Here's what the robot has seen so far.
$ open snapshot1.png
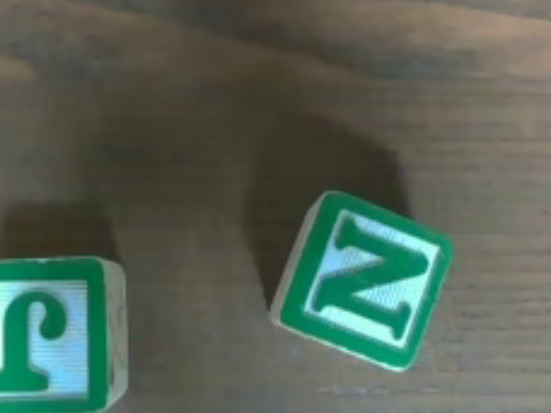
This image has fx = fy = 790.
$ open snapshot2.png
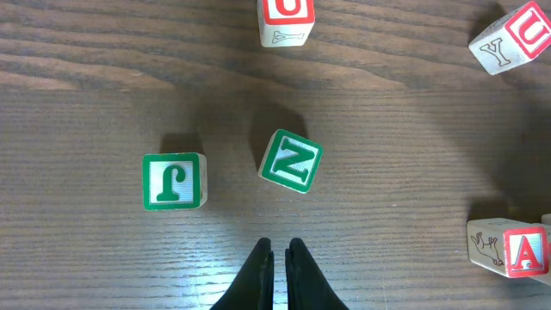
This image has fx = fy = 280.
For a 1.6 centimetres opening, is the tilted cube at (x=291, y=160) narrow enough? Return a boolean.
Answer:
false
